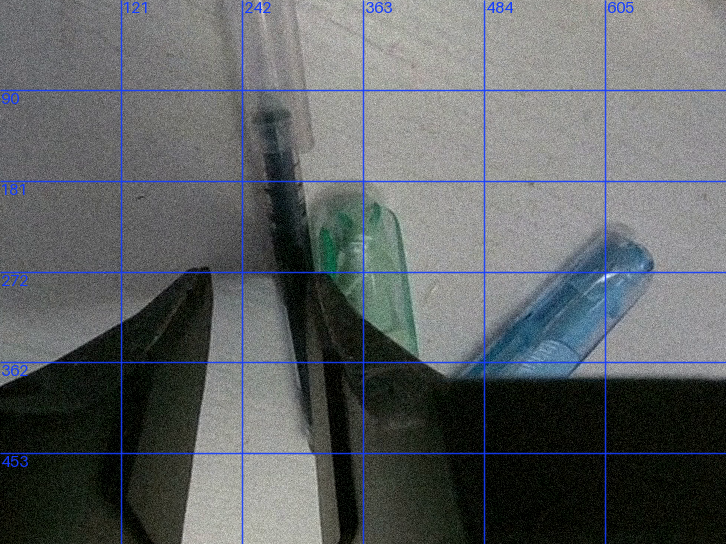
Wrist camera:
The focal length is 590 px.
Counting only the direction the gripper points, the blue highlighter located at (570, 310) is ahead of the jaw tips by 7mm.
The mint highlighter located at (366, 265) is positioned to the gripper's right.
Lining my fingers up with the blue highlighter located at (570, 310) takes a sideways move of 93mm to the right.
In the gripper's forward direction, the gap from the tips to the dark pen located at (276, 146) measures 17mm.
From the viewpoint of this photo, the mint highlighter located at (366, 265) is 153mm away.
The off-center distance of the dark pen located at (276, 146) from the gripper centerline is 5mm to the right.
